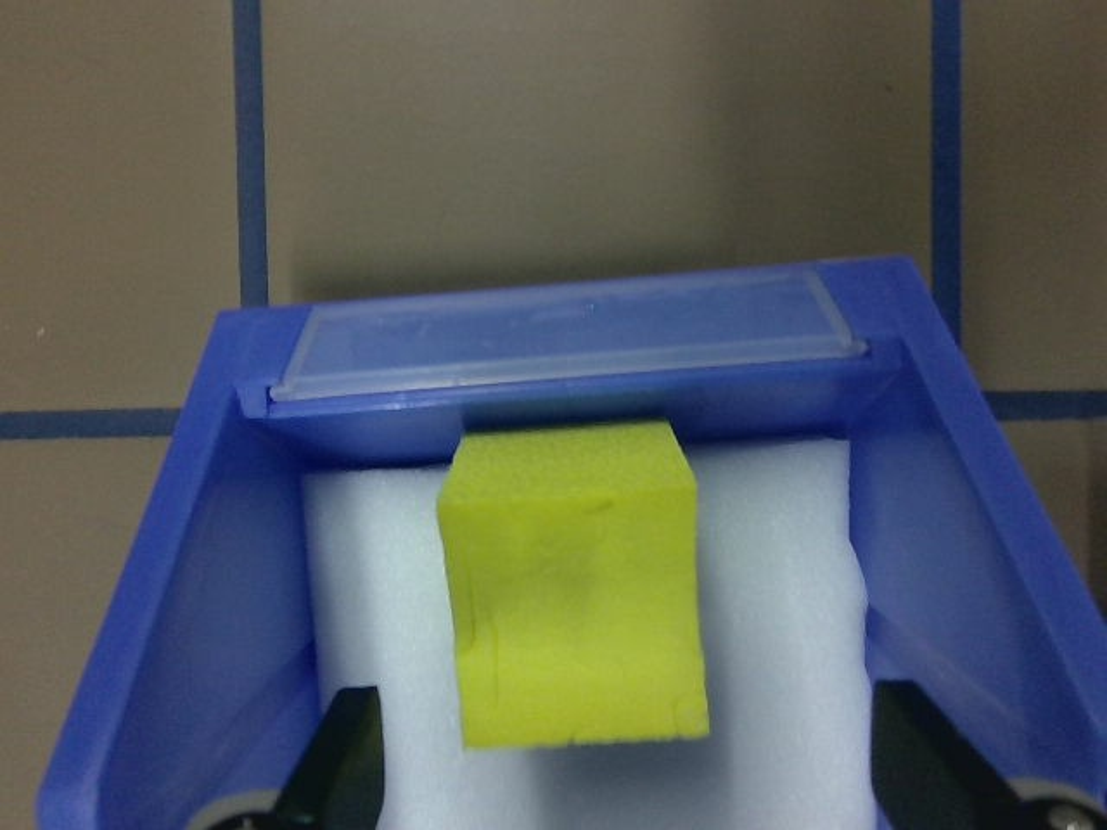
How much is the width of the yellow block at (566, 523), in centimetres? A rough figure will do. Maybe 6 centimetres.
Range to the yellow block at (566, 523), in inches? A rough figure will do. It's about 7 inches away.
